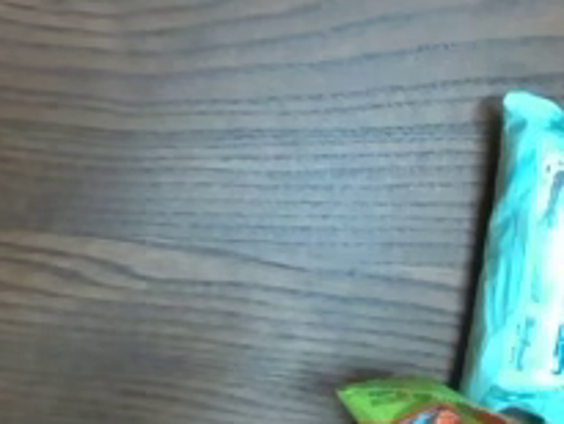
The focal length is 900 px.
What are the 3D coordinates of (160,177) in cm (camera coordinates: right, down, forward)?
(-4.5, -1.2, 34.1)

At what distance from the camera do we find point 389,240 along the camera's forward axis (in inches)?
13.92

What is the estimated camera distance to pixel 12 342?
1.087ft

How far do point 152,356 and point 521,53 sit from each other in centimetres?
19.0

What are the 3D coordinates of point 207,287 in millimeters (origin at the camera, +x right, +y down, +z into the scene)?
(-28, 29, 342)

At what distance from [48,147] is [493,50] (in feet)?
0.583

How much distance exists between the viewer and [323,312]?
13.74 inches

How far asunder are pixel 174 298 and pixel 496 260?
0.124 meters

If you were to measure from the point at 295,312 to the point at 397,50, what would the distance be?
0.361 ft

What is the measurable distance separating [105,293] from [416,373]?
0.126 meters

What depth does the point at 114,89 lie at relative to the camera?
34.0cm

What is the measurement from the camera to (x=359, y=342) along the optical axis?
1.150 ft

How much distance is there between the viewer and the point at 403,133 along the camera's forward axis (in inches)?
14.01

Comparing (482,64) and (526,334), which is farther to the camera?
(482,64)

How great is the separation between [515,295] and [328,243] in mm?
75

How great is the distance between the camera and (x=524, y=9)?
365 millimetres

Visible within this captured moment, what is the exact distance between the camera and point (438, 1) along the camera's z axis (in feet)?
1.180

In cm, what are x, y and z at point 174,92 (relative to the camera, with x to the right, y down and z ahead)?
(-4.0, -4.4, 34.3)

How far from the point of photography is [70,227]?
336 mm
